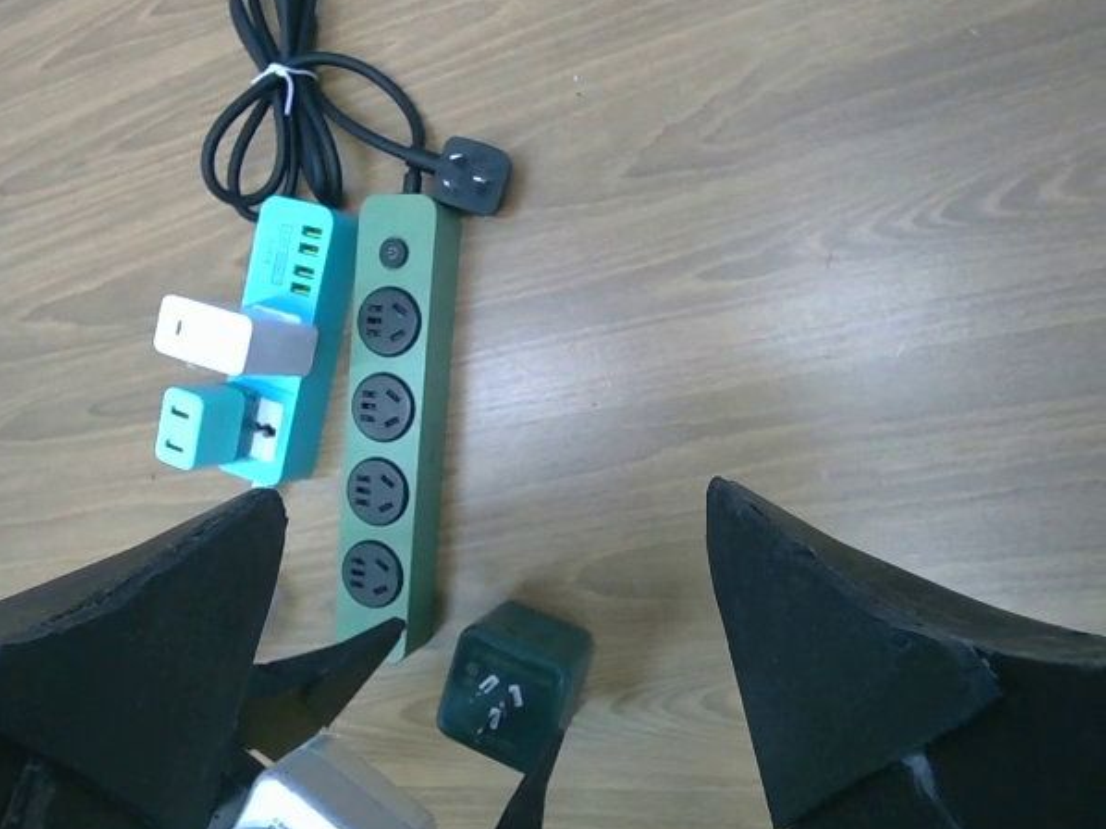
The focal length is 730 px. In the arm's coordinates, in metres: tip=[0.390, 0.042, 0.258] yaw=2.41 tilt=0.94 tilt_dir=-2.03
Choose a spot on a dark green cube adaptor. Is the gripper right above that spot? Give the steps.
Dark green cube adaptor: at (520, 661)
Going straight down, the gripper lands at: (668, 450)
Offset right in the picture: about -0.060 m
Offset up in the picture: about -0.094 m
Picture right, in the arm's axes = (cos(yaw), sin(yaw)) = (cos(2.41), sin(2.41)) = (-0.744, 0.668)
Picture up, in the arm's axes = (-sin(yaw), cos(yaw)) = (-0.668, -0.744)
Move = offset right * picture right + offset up * picture up = -0.060 * (-0.744, 0.668) + (-0.094) * (-0.668, -0.744) = (0.107, 0.030) m
Goal = tip + move = (0.390, 0.042) + (0.107, 0.030) = (0.497, 0.072) m
Distance to move = sqrt(0.107^2 + 0.030^2) = 0.111 m
Lined up (within 0.02 m)? 0.111 >= 0.02, so no
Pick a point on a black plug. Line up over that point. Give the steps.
Black plug: at (470, 180)
Going straight down, the gripper lands at: (668, 450)
Offset right in the picture: about -0.090 m
Offset up in the picture: about 0.137 m
Picture right, in the arm's axes = (cos(yaw), sin(yaw)) = (cos(2.41), sin(2.41)) = (-0.744, 0.668)
Picture up, in the arm's axes = (-sin(yaw), cos(yaw)) = (-0.668, -0.744)
Move = offset right * picture right + offset up * picture up = -0.090 * (-0.744, 0.668) + 0.137 * (-0.668, -0.744) = (-0.025, -0.162) m
Goal = tip + move = (0.390, 0.042) + (-0.025, -0.162) = (0.365, -0.120) m
Distance to move = sqrt((-0.025)^2 + (-0.162)^2) = 0.164 m
Lined up to begin with (within 0.02 m)? 0.164 >= 0.02, so no
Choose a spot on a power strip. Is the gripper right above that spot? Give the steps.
Power strip: at (409, 235)
Going straight down, the gripper lands at: (668, 450)
Offset right in the picture: about -0.124 m
Offset up in the picture: about 0.111 m
Picture right, in the arm's axes = (cos(yaw), sin(yaw)) = (cos(2.41), sin(2.41)) = (-0.744, 0.668)
Picture up, in the arm's axes = (-sin(yaw), cos(yaw)) = (-0.668, -0.744)
Move = offset right * picture right + offset up * picture up = -0.124 * (-0.744, 0.668) + 0.111 * (-0.668, -0.744) = (0.018, -0.165) m
Goal = tip + move = (0.390, 0.042) + (0.018, -0.165) = (0.408, -0.123) m
Distance to move = sqrt(0.018^2 + (-0.165)^2) = 0.166 m
Lined up (within 0.02 m)? 0.166 >= 0.02, so no
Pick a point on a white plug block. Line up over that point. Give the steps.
White plug block: at (265, 341)
Going straight down, the gripper lands at: (668, 450)
Offset right in the picture: about -0.180 m
Offset up in the picture: about 0.055 m
Picture right, in the arm's axes = (cos(yaw), sin(yaw)) = (cos(2.41), sin(2.41)) = (-0.744, 0.668)
Picture up, in the arm's axes = (-sin(yaw), cos(yaw)) = (-0.668, -0.744)
Move = offset right * picture right + offset up * picture up = -0.180 * (-0.744, 0.668) + 0.055 * (-0.668, -0.744) = (0.097, -0.161) m
Goal = tip + move = (0.390, 0.042) + (0.097, -0.161) = (0.487, -0.119) m
Distance to move = sqrt(0.097^2 + (-0.161)^2) = 0.188 m
Lined up to begin with (within 0.02 m)? 0.188 >= 0.02, so no
